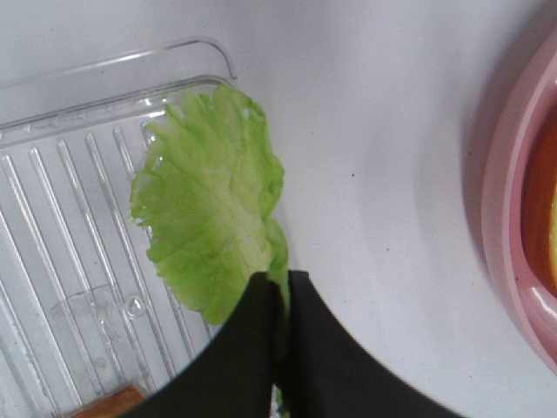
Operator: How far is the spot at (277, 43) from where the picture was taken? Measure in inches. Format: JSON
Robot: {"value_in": 7}
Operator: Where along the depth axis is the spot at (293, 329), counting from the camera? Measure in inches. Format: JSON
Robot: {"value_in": 4}
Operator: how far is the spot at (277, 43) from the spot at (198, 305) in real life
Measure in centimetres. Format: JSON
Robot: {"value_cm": 11}
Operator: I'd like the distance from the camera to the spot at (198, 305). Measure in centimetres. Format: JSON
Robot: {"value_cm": 19}
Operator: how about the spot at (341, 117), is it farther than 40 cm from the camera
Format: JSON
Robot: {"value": false}
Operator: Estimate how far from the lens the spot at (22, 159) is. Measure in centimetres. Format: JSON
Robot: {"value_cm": 17}
